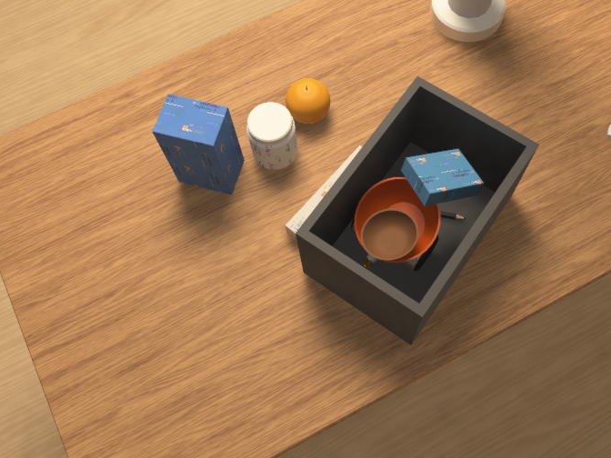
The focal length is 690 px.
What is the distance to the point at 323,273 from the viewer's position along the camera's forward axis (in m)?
1.002

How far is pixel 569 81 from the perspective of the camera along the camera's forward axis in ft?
3.848

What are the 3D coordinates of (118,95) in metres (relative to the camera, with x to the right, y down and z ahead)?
(-0.328, -0.234, 1.215)

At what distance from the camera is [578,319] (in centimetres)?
184.0

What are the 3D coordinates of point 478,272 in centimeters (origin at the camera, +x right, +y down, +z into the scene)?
(26.9, 6.7, 105.7)

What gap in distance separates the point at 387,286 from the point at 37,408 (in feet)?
4.343

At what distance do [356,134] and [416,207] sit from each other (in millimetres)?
216

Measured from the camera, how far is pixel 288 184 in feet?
3.715

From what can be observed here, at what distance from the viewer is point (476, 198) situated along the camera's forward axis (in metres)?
1.100

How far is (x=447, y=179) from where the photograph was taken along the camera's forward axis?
947 millimetres

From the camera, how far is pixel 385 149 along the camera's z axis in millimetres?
1028

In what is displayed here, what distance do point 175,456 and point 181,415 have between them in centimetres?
5.7

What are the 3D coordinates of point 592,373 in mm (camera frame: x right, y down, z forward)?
(755, 379, 1786)

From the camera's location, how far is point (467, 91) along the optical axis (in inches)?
46.35

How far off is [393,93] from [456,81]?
113 millimetres

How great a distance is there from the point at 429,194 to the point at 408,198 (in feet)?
0.278

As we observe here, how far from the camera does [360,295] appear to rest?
970mm

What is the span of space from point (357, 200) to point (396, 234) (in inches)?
3.90
